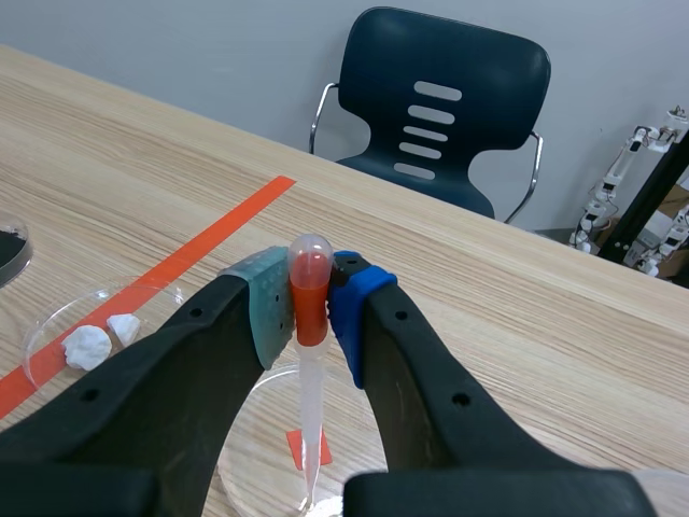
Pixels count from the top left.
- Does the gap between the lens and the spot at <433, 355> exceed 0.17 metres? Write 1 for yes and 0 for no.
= 0
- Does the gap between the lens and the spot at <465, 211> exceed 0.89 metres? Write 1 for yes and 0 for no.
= 0
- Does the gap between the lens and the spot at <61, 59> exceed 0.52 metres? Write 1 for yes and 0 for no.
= 1
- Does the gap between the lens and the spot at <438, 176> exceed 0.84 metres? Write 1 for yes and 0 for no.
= 1
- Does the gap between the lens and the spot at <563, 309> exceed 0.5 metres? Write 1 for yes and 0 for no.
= 0
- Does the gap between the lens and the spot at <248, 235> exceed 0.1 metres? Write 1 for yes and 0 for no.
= 1
